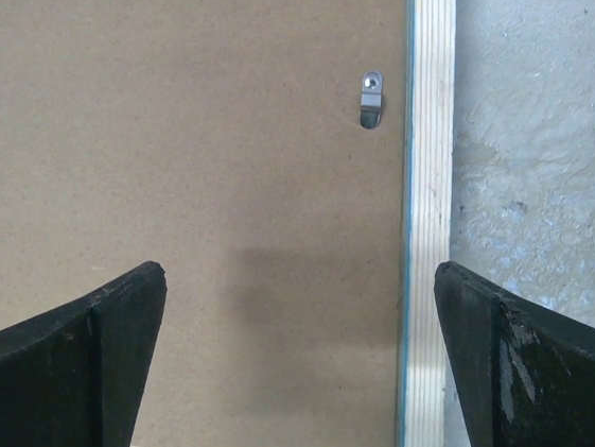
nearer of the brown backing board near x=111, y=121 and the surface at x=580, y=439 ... surface at x=580, y=439
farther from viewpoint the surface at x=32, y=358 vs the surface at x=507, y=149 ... surface at x=507, y=149
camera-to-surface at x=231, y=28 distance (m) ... 0.195
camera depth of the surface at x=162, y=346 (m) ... 0.199
